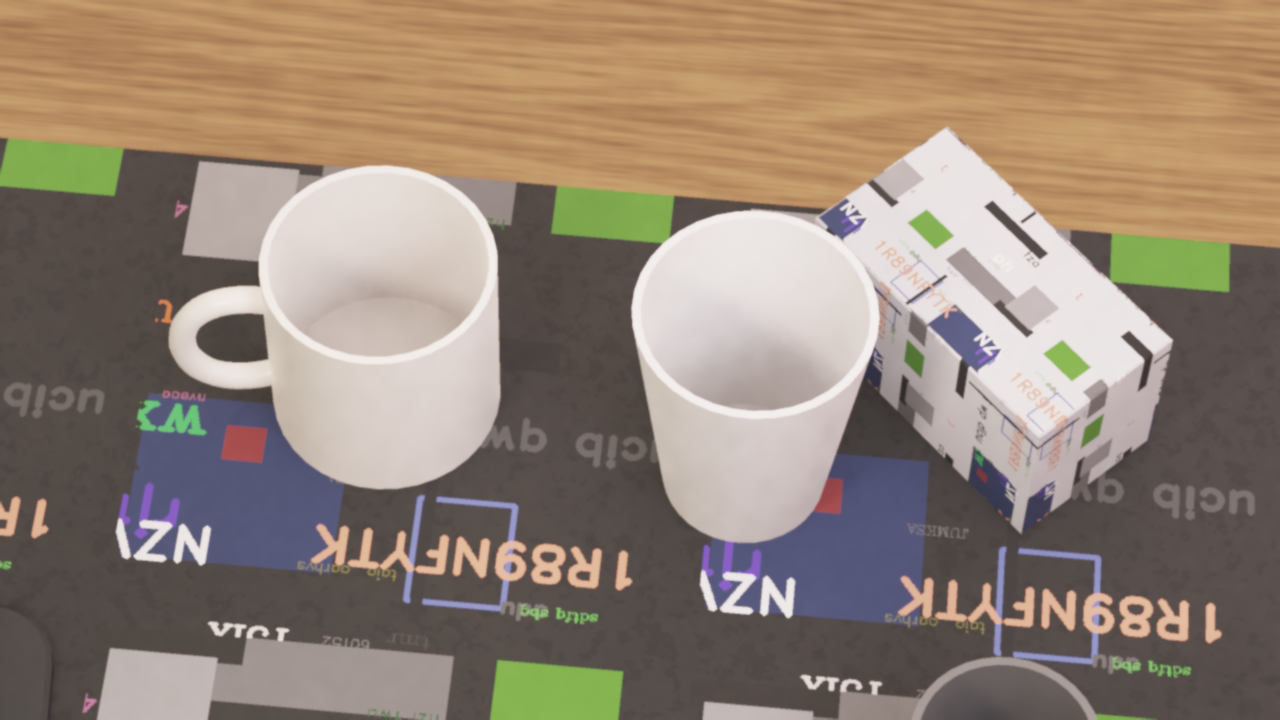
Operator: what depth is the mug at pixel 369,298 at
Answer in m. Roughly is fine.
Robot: Approx. 1.6 m.
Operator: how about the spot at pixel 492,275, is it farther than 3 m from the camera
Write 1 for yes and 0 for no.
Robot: 0
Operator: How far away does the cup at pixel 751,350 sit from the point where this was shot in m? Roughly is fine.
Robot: Approx. 1.6 m.
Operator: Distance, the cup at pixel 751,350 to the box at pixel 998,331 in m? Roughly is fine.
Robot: Approx. 0.1 m.
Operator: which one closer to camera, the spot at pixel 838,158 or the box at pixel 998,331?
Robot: The box at pixel 998,331.
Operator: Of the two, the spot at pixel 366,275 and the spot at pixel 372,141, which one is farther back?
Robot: The spot at pixel 372,141.
